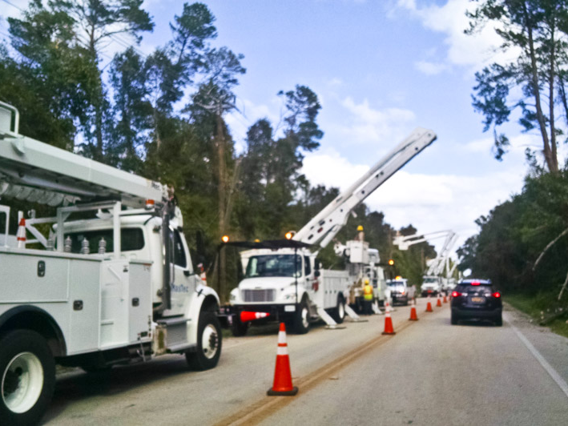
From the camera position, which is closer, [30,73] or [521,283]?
[30,73]

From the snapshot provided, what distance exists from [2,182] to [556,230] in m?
22.7

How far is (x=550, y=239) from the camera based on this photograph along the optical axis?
2654 centimetres

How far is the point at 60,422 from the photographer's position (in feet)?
23.2

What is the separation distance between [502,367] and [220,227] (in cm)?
1694

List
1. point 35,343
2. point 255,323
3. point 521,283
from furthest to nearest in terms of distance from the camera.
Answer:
point 521,283 → point 255,323 → point 35,343

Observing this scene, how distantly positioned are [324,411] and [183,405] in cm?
184

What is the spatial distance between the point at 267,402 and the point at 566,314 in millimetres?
17667

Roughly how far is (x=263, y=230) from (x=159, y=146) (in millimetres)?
10752

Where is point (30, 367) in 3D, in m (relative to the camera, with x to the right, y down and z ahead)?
(-2.69, 1.64, 6.63)

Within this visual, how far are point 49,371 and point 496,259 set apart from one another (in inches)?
2205

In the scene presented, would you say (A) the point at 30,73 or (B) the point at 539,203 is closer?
(A) the point at 30,73

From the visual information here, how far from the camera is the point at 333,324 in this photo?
69.0 feet

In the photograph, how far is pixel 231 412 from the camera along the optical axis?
743 cm

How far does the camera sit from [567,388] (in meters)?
9.00

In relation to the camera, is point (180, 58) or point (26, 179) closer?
point (26, 179)

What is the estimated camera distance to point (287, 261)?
19828 mm

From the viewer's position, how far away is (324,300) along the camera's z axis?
69.5ft

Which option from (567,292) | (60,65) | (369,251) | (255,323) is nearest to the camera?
(60,65)

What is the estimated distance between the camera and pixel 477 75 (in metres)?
29.4

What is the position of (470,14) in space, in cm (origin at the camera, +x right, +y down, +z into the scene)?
(852, -905, 2852)

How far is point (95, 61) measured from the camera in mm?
18197

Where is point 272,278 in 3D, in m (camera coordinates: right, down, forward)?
(-0.35, 2.02, 19.33)
